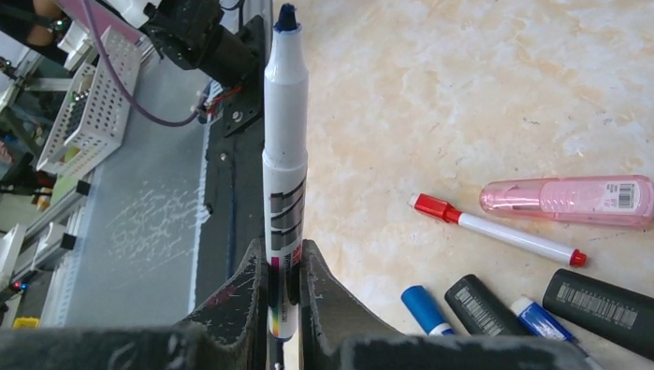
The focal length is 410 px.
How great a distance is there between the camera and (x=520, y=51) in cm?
30.0

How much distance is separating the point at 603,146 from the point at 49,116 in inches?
167.89

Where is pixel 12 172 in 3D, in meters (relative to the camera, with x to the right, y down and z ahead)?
(-2.471, -0.100, 2.987)

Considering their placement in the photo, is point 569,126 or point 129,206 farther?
point 129,206

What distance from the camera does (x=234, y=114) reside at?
1.662 feet

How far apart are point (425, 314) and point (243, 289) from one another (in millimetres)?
186

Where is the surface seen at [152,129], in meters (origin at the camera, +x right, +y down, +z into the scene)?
(-0.305, -0.097, 0.688)

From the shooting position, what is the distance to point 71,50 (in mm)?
1281

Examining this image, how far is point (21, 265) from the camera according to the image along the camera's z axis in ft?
2.684

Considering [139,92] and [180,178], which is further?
[139,92]

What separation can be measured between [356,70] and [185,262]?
0.286m

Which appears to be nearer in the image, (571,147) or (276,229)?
(276,229)

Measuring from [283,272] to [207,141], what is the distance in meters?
0.460

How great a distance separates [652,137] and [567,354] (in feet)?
0.818

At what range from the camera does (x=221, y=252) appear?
42.2 cm

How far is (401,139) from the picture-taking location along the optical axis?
1.105ft

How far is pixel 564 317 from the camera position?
8.37 inches

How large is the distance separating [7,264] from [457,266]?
99.8 cm

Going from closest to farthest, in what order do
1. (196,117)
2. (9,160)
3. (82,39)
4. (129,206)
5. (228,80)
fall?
(228,80) → (196,117) → (129,206) → (82,39) → (9,160)

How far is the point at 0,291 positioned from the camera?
0.815 metres

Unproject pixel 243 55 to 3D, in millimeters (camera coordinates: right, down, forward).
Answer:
(-107, -165, 514)

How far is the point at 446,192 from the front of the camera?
0.959ft

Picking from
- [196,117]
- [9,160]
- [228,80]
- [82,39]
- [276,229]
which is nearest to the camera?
[276,229]
